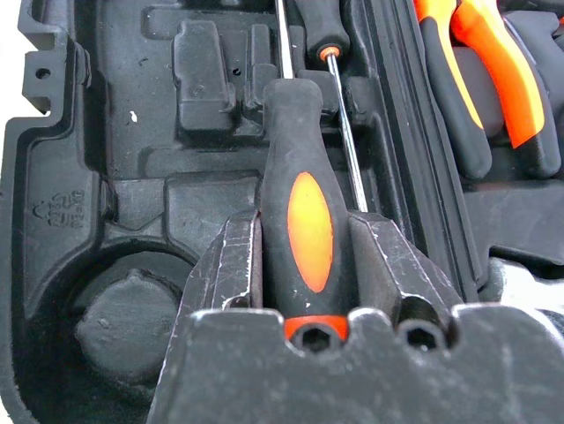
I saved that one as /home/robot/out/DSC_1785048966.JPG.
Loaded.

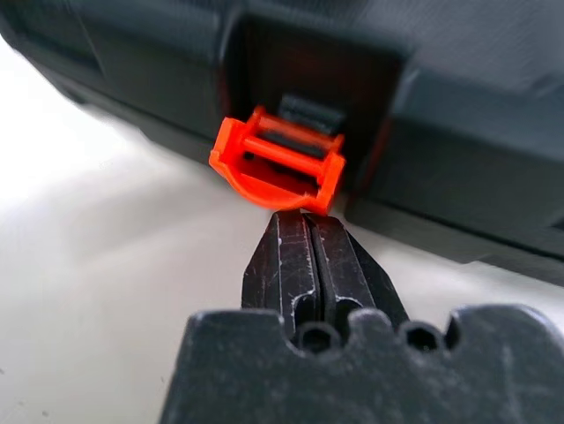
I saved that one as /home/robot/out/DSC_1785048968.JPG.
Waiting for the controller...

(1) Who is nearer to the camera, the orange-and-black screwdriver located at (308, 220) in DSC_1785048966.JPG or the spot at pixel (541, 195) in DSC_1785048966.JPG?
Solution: The orange-and-black screwdriver located at (308, 220) in DSC_1785048966.JPG
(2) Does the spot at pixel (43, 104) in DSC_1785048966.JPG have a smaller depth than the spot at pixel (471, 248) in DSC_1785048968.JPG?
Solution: Nope
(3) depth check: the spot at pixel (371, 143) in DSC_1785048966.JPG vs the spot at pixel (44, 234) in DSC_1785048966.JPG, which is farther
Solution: The spot at pixel (371, 143) in DSC_1785048966.JPG
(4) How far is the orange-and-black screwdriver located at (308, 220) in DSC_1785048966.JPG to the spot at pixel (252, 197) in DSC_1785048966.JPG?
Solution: 4.6 cm
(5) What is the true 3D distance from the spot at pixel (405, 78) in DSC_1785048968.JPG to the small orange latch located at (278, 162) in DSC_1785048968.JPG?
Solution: 3.4 cm
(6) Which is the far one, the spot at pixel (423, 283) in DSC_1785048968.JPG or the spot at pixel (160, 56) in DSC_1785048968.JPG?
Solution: The spot at pixel (423, 283) in DSC_1785048968.JPG
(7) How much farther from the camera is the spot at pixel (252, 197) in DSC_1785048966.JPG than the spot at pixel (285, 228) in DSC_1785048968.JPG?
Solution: 4.6 cm
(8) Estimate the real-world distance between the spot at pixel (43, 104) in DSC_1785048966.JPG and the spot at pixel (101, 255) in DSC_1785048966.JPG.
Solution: 5.9 cm
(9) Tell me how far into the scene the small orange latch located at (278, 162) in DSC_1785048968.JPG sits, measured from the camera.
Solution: 8.3 cm
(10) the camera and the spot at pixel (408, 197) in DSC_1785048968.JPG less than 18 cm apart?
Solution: Yep
